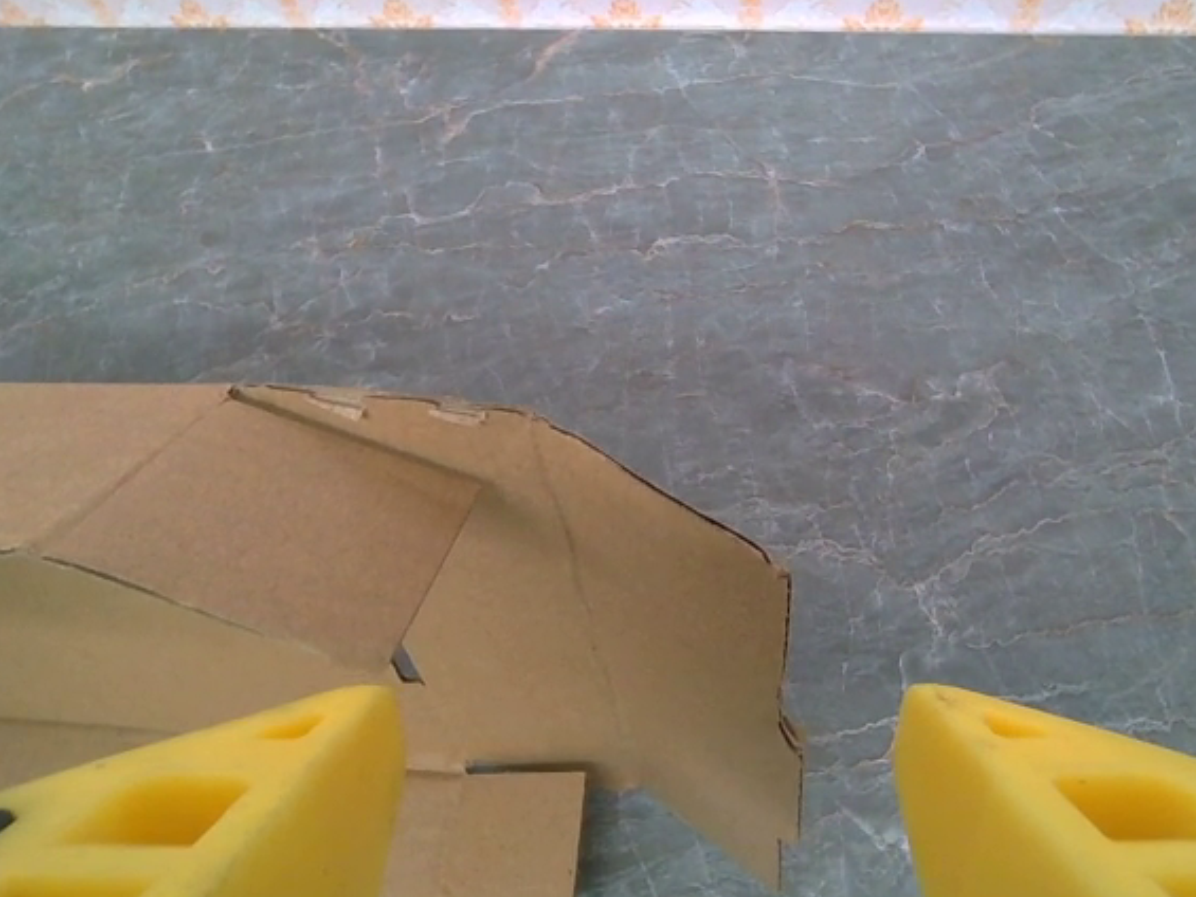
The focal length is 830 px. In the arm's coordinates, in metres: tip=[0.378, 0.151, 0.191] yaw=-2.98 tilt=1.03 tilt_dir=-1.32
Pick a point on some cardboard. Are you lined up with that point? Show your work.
Cardboard: at (187, 557)
Spot straight below the gripper: (731, 851)
Offset right in the picture ~ -0.077 m
Offset up in the picture ~ 0.031 m
Picture right, in the arm's axes = (cos(yaw), sin(yaw)) = (cos(-2.98), sin(-2.98)) = (-0.987, -0.161)
Picture up, in the arm's axes = (-sin(yaw), cos(yaw)) = (0.161, -0.987)
Move = offset right * picture right + offset up * picture up = -0.077 * (-0.987, -0.161) + 0.031 * (0.161, -0.987) = (0.081, -0.018) m
New position = tip + move = (0.378, 0.151) + (0.081, -0.018) = (0.459, 0.133) m
Length of the move = sqrt(0.081**2 + (-0.018)**2) = 0.083 m
Lined up (within 0.02 m)? 0.083 >= 0.02, so no
